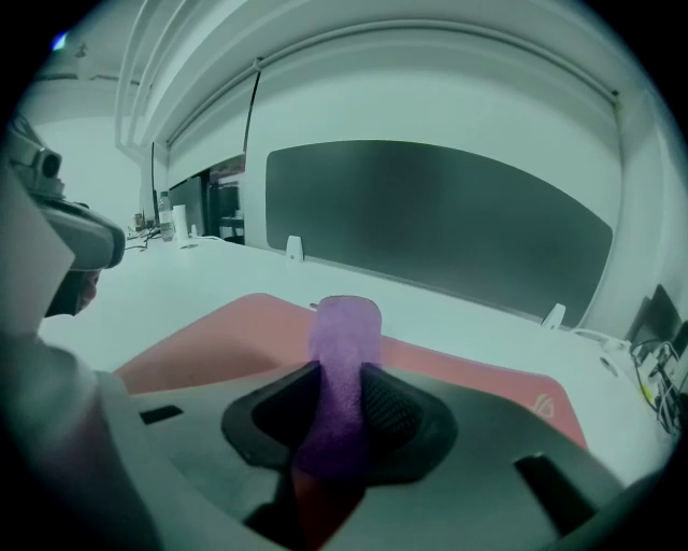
For the spot at pixel 234,355 versus the spot at pixel 227,292, closer to the camera is the spot at pixel 234,355.
From where the picture was taken, the spot at pixel 482,325 is about 7.8in away.
The distance between the lens and the spot at pixel 419,251 is 10.3in.
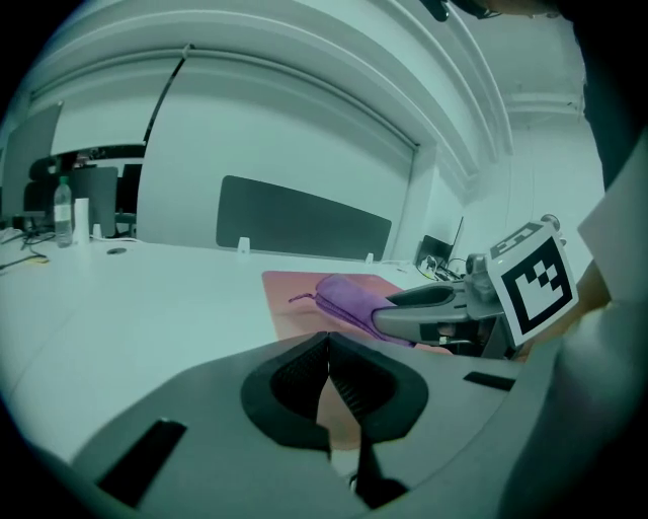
For the spot at pixel 242,197 versus the spot at pixel 215,269, closer to the camera is the spot at pixel 215,269.
From where the picture was taken, the spot at pixel 194,251 is about 15.7in away.
The distance between the lens and the spot at pixel 239,195 is 17.0in.
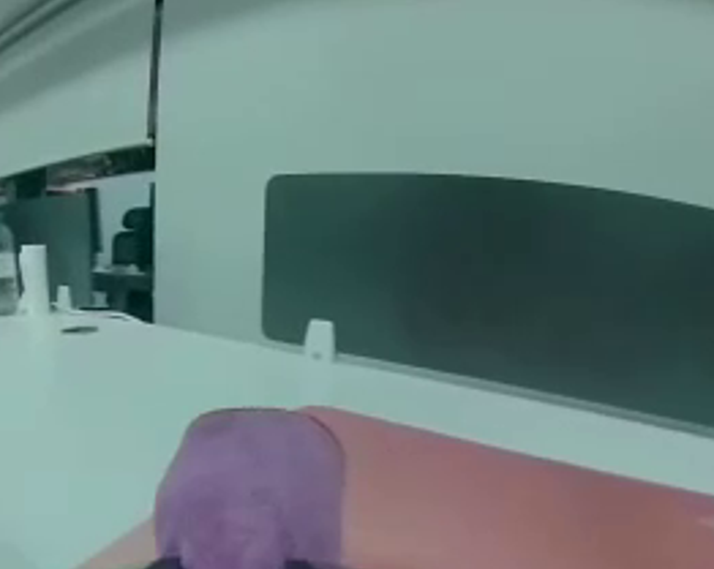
For the spot at pixel 173,96 versus the spot at pixel 475,545, closer to the camera is the spot at pixel 475,545.
From where the picture was taken, the spot at pixel 4,428 is about 10.0in away.
The distance between the lens and the spot at pixel 148,341 is 22.3in.
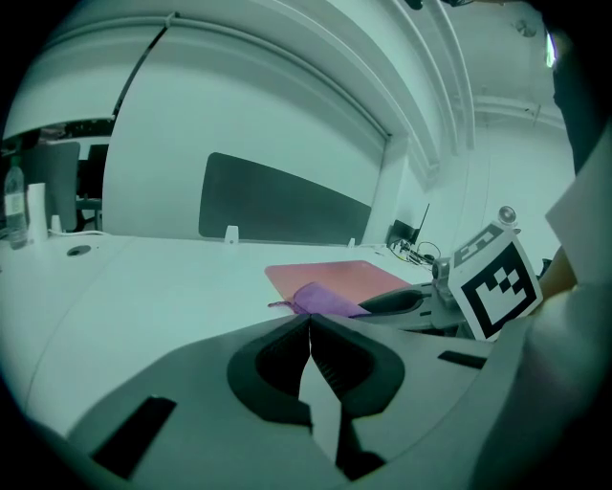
For the spot at pixel 246,226 versus the spot at pixel 251,123, closer to the camera is the spot at pixel 246,226.
From where the picture was taken, the spot at pixel 382,211 is about 45.2in away.
The distance between the lens and the spot at pixel 381,140 is 40.8in.
